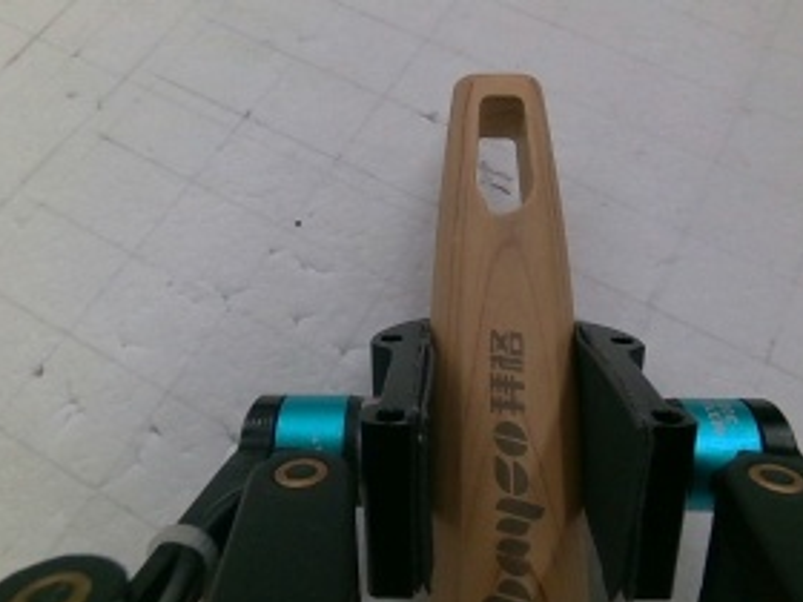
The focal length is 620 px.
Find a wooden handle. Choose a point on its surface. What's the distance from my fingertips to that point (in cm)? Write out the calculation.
Where the fingertips would meet: at (495, 384), depth: about 11.4 cm
Wooden handle: at (511, 594), depth: about 7.3 cm
Ahead = object depth - fingertip depth = 7.3 - 11.4 = -4.1 cm
Right of the fingertips: about -0.1 cm
Down from the fingertips: about 2.2 cm
Straight-line distance = sqrt(ahead^2 + right^2 + down^2) = sqrt((-4.1)^2 + (-0.1)^2 + 2.2^2) = 4.7 cm
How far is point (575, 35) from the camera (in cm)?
14.8
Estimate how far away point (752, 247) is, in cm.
12.8
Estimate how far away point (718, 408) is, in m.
0.077
